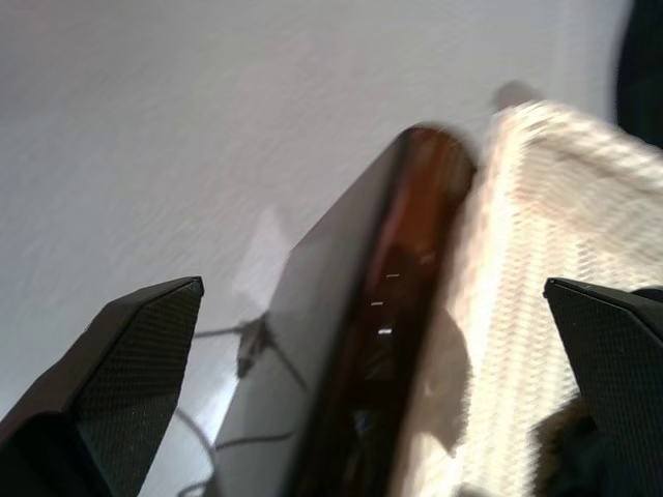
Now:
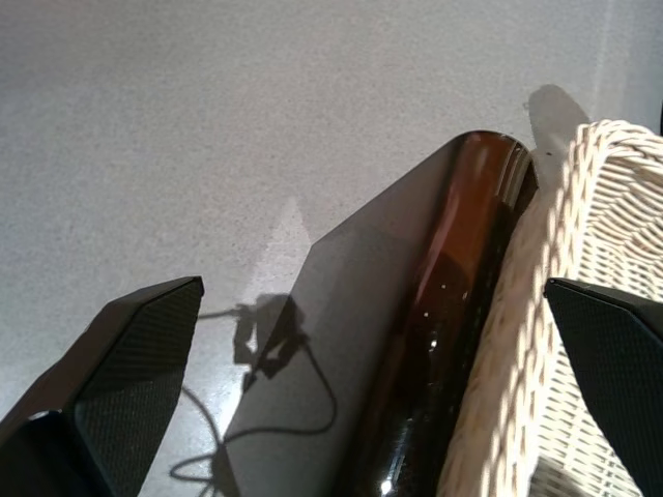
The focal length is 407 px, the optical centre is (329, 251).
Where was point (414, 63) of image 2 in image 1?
[382, 68]
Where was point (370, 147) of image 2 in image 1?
[343, 151]
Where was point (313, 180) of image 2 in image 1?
[289, 187]
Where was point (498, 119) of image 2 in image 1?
[466, 117]
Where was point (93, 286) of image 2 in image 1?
[77, 304]
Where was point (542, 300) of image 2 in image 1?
[475, 276]
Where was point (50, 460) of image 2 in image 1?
on the gripper
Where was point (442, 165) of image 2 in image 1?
[391, 161]
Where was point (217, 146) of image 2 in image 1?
[192, 159]
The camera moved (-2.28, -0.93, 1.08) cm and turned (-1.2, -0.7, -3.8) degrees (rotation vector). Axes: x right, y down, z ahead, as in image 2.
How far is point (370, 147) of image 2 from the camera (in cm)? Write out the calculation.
Match in image 1: (343, 151)
Lens distortion: small
Without the rotation = (343, 151) rotated by (1.2, 0.7, 3.8) degrees = (355, 143)
Parallax in x = 355 - 370 = -15 px
Pixels from centre = 355 - 329 = 26 px
Depth = (focal length * move right - pixels from centre * move ahead) / parallax = (407 * (-2.28) - 26 * 1.08) / (-15) = (-927.96 - 28.08) / (-15) = -956.04 / (-15) = 63.7 cm
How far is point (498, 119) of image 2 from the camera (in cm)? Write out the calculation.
Match in image 1: (466, 117)
Lens distortion: small
Without the rotation = (466, 117) rotated by (1.2, 0.7, 3.8) degrees = (482, 117)
Parallax in x = 482 - 498 = -16 px
Pixels from centre = 482 - 329 = 153 px
Depth = (focal length * move right - pixels from centre * move ahead) / parallax = (407 * (-2.28) - 153 * 1.08) / (-16) = (-927.96 - 165.24) / (-16) = -1093.2 / (-16) = 68.3 cm
